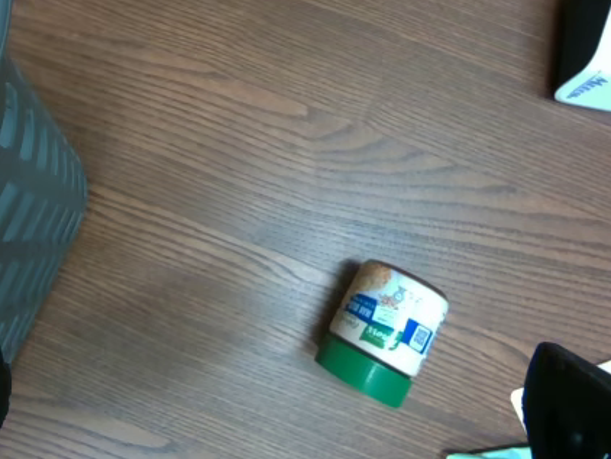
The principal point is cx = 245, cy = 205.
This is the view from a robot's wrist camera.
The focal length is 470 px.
Output the position of the jar minus the position of the fingertips, along camera axes x right, y down, z forward, in millimeters.
(87, 56, 211)
